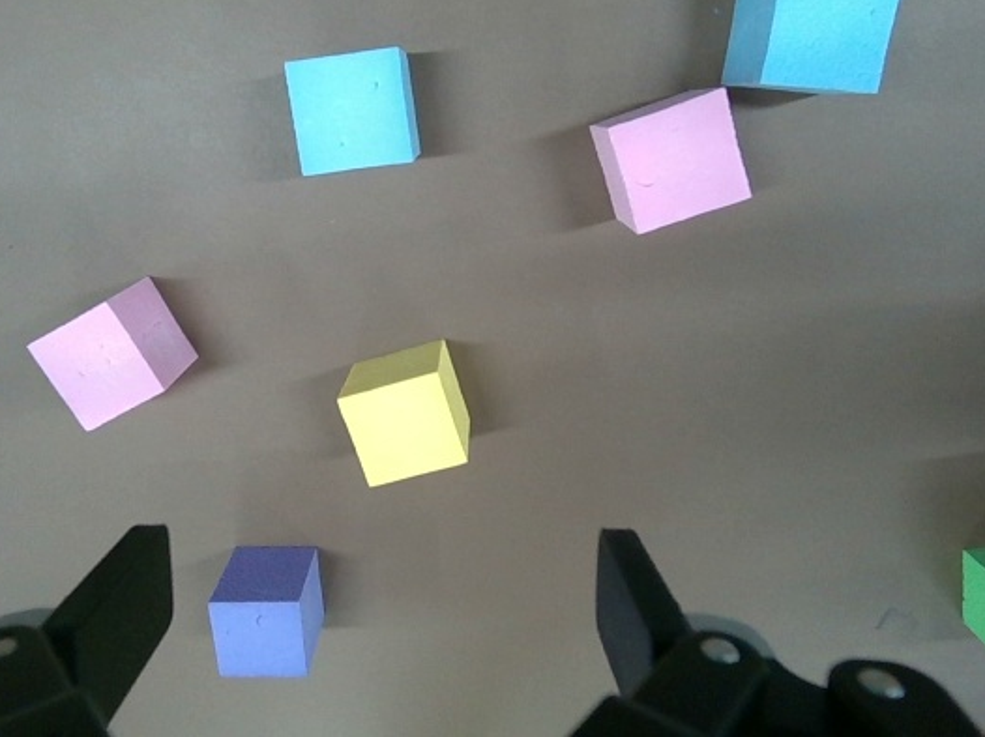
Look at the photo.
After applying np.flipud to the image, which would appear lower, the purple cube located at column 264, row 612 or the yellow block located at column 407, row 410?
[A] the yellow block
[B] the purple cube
A

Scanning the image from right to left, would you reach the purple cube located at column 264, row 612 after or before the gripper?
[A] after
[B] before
A

